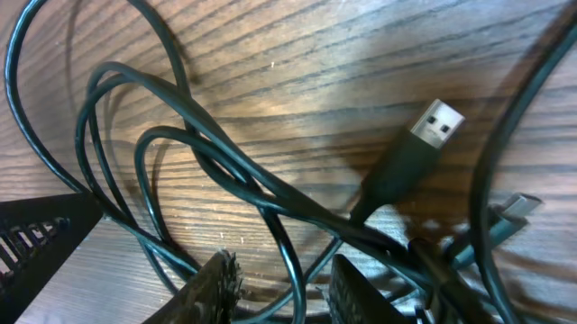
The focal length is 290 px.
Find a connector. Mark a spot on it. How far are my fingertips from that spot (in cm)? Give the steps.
Where the fingertips would meet: pixel (285, 267), depth ≈ 9.5 cm
Connector: pixel (409, 157), depth ≈ 9.6 cm
Forward = object depth − fingertip depth = 9.6 − 9.5 = 0.1 cm
Right of the fingertips ≈ 4.1 cm
Down from the fingertips ≈ -3.6 cm
Straight-line distance = √(forward² + right² + down²) = √(0.1² + 4.1² + (-3.6)²) = 5.5 cm
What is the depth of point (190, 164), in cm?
15.2
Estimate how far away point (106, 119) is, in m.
0.170
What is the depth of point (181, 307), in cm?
6.1
